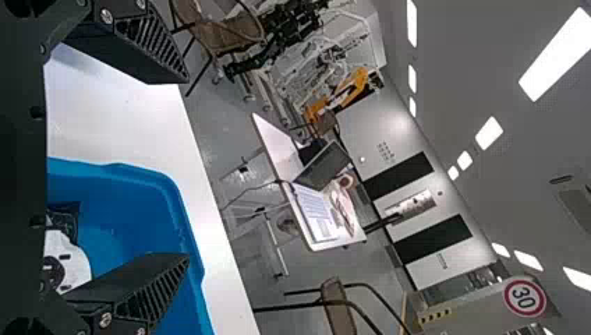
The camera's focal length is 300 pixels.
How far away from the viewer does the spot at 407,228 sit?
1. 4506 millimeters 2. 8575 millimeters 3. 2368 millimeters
2. 8575 millimeters
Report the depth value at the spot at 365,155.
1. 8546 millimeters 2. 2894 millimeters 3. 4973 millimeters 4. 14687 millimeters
1. 8546 millimeters
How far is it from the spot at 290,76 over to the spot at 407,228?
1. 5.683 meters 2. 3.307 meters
1. 5.683 meters
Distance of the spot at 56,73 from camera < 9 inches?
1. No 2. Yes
1. No
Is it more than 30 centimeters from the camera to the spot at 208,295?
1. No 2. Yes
2. Yes
